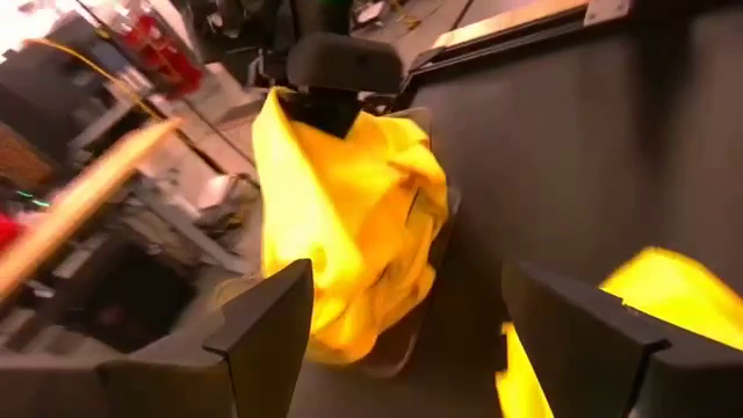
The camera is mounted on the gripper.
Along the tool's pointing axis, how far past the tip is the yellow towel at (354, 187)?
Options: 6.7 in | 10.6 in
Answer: 6.7 in
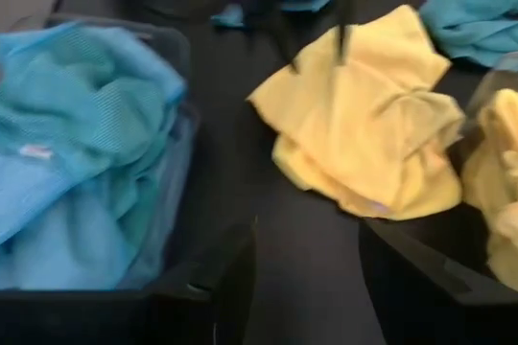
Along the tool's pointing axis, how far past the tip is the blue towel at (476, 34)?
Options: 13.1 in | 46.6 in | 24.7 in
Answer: 13.1 in
